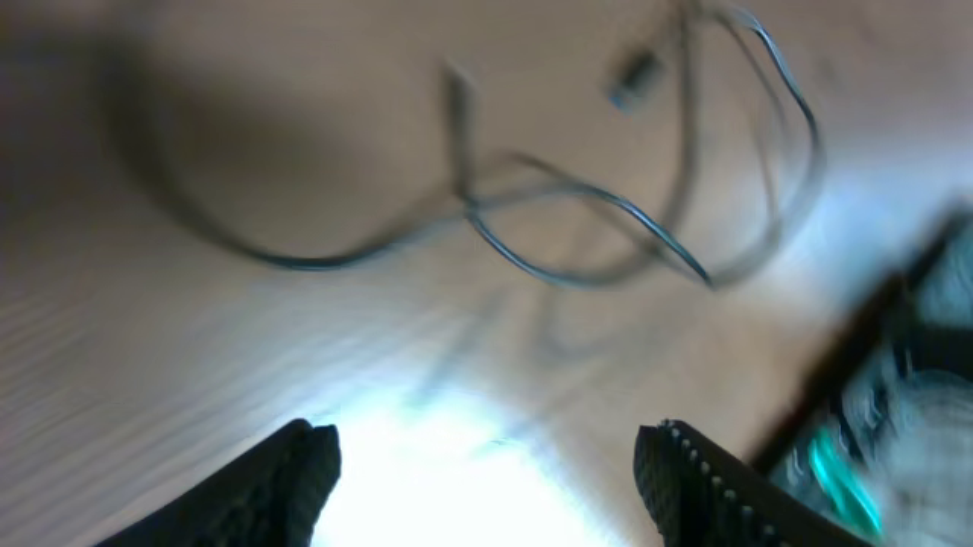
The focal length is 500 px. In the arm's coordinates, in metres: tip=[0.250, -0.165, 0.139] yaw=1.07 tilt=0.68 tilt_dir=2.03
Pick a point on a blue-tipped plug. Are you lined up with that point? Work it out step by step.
Blue-tipped plug: pixel (640, 73)
Going straight down, the gripper lands at: (351, 369)
Offset right in the picture: about 0.174 m
Offset up in the picture: about 0.181 m
Picture right, in the arm's axes = (cos(yaw), sin(yaw)) = (cos(1.07), sin(1.07)) = (0.480, 0.877)
Picture up, in the arm's axes = (-sin(yaw), cos(yaw)) = (-0.877, 0.480)
Move = offset right * picture right + offset up * picture up = 0.174 * (0.480, 0.877) + 0.181 * (-0.877, 0.480) = (-0.075, 0.239) m
Target = tip + move = (0.250, -0.165) + (-0.075, 0.239) = (0.175, 0.074) m
Distance to move = sqrt((-0.075)^2 + 0.239^2) = 0.250 m
Lined up (within 0.02 m)? 0.250 >= 0.02, so no
